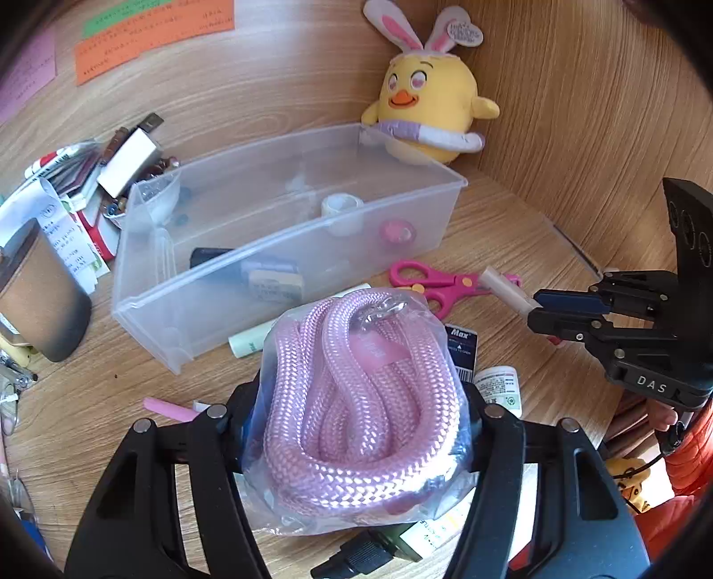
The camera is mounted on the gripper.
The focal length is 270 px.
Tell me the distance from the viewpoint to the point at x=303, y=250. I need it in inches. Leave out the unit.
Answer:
6.1
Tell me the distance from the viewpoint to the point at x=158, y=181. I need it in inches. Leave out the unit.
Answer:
7.5
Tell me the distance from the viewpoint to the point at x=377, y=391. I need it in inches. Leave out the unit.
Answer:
3.3
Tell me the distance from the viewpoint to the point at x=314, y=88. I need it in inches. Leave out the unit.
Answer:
12.1
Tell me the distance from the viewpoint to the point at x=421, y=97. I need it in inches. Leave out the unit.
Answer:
10.6
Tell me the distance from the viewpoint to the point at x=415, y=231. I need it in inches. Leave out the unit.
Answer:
8.1
